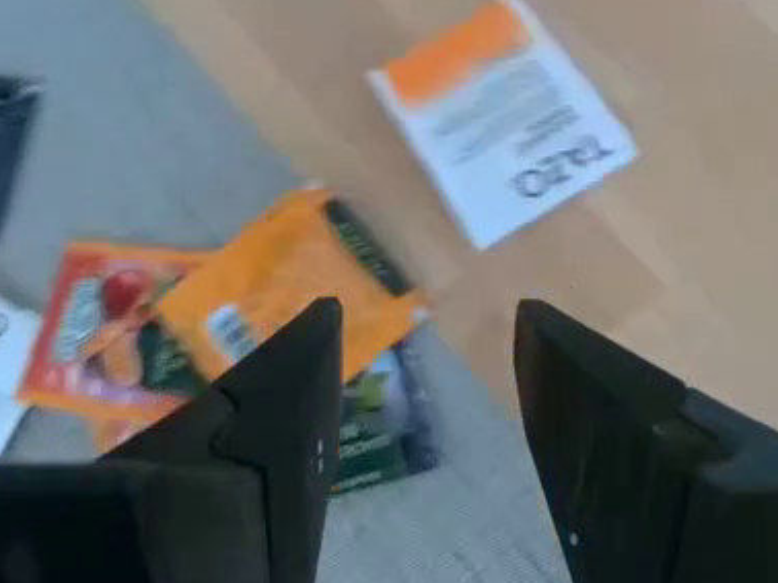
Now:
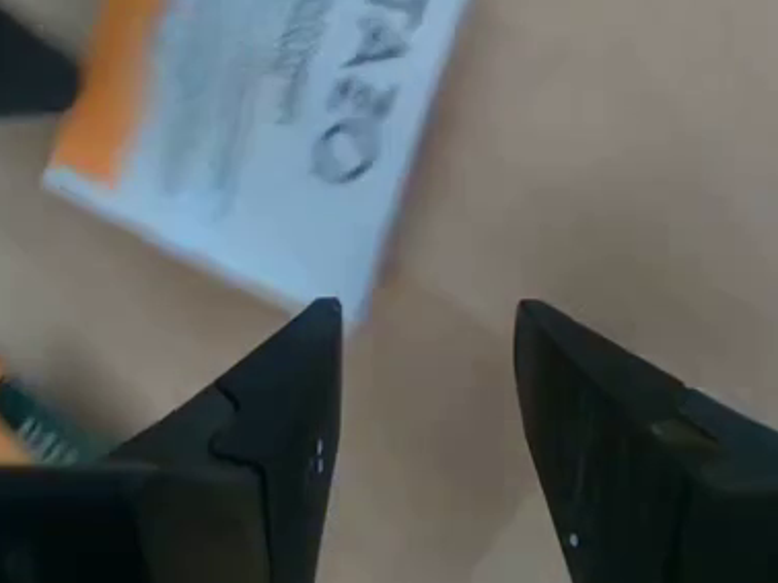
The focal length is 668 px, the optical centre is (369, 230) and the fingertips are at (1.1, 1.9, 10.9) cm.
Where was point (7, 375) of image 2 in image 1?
[331, 197]
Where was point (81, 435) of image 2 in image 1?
[382, 248]
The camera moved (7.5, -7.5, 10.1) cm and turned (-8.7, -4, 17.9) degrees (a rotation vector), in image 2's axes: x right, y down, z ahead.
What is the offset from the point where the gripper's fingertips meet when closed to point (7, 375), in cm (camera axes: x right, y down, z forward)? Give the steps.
In image 1: (331, 197)
Lens distortion: small
Corrected for the turn = (331, 197) rotated by (8.7, 4, -17.9) degrees = (352, 102)
Parallax in x = 352 - 7 = 345 px
Pixels from centre = 352 - 369 = -17 px
Depth = (focal length * move right - pixels from centre * move ahead) / parallax = (668 * 7.5 - (-17) * 10.1) / 345 = (5010 - (-171.7)) / 345 = 5181.7 / 345 = 15.0 cm
Right of the camera = (x - centre x) * depth / focal length = (7 - 369) * 15.0 / 668 = -8.1 cm
Down from the camera = (y - centre y) * depth / focal length = (375 - 230) * 15.0 / 668 = 3.3 cm
Offset = (right, down, depth) - fingertips = (-8.1, 3.3, 15.0) - (1.1, 1.9, 10.9) = (-9.2, 1.4, 4.1) cm
Would the fingertips close on that exact spot? no
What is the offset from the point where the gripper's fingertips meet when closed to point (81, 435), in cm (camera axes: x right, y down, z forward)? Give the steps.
In image 1: (382, 248)
Lens distortion: small
Corrected for the turn = (382, 248) rotated by (8.7, 4, -17.9) degrees = (418, 135)
Parallax in x = 418 - 81 = 337 px
Pixels from centre = 418 - 369 = 49 px
Depth = (focal length * move right - pixels from centre * move ahead) / parallax = (668 * 7.5 - 49 * 10.1) / 337 = (5010 - 494.9) / 337 = 4515.1 / 337 = 13.4 cm
Right of the camera = (x - centre x) * depth / focal length = (81 - 369) * 13.4 / 668 = -5.8 cm
Down from the camera = (y - centre y) * depth / focal length = (435 - 230) * 13.4 / 668 = 4.1 cm
Offset = (right, down, depth) - fingertips = (-5.8, 4.1, 13.4) - (1.1, 1.9, 10.9) = (-6.9, 2.2, 2.5) cm
Would the fingertips close on that exact spot? no
